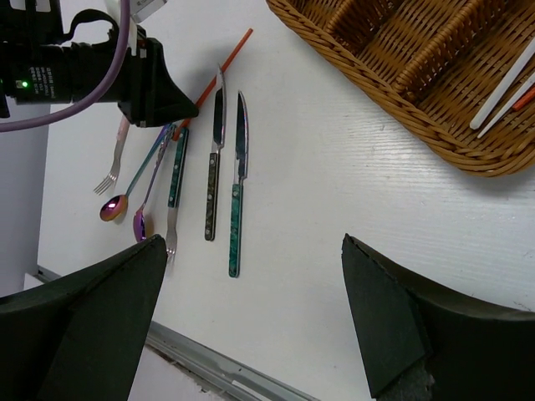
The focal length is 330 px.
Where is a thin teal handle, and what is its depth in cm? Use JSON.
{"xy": [235, 256], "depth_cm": 40.4}
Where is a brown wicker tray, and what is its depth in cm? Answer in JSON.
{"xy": [428, 58], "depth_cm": 24.2}
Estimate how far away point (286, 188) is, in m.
0.37
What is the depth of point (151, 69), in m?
0.36
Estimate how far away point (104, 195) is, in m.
0.59
